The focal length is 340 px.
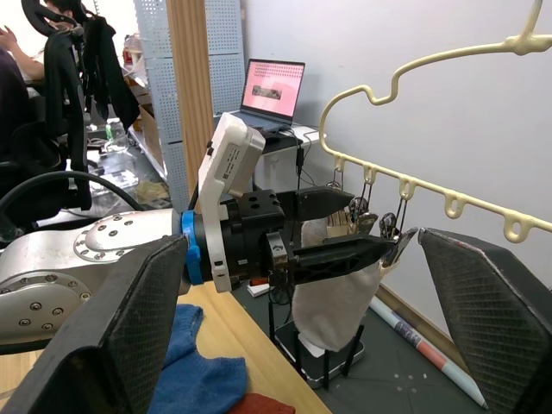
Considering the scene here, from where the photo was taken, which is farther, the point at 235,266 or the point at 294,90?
the point at 294,90

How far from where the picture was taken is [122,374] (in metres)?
0.06

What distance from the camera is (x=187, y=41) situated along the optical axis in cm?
43.3

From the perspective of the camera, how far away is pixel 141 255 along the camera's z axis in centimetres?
8.1

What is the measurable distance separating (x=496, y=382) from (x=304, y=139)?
113.0 cm

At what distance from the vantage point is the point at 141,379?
0.230ft

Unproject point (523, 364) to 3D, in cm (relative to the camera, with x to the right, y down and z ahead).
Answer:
(4.6, 3.0, 6.3)

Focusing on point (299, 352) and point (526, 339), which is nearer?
point (526, 339)

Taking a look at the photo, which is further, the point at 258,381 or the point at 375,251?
the point at 258,381

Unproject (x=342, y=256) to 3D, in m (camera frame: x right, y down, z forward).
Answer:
(0.044, 0.033, 0.220)

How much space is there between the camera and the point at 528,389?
62mm

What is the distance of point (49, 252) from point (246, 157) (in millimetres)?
126

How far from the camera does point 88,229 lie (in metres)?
0.22

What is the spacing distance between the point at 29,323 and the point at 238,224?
0.425ft

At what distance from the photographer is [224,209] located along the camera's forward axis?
0.22 meters

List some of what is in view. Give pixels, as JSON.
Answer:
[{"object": "grey sock", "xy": [332, 301]}]

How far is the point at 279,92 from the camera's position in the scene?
1.33 m

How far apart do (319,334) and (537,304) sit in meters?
0.32
